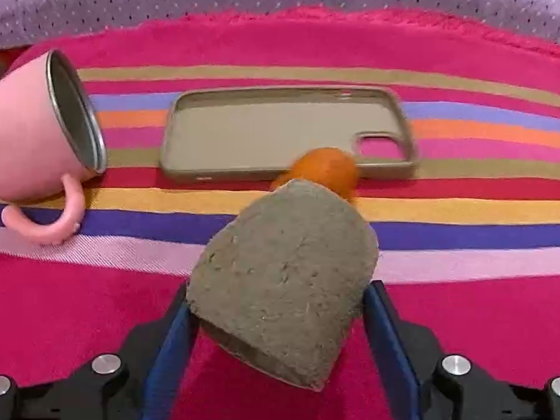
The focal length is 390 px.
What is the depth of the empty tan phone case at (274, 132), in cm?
24.4
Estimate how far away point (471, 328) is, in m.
0.144
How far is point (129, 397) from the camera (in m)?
0.067
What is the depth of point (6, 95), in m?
0.158
